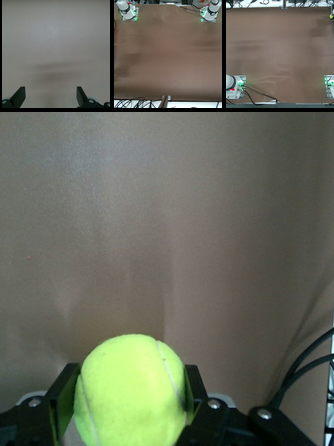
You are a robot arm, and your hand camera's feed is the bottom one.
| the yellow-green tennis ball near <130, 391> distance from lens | 12.6 centimeters |
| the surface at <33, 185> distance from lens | 14.9 centimeters |
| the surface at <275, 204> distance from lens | 20.9 centimeters |
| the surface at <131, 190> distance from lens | 16.9 centimeters |
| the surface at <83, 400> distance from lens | 13.0 centimeters |
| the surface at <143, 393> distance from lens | 12.6 centimeters |
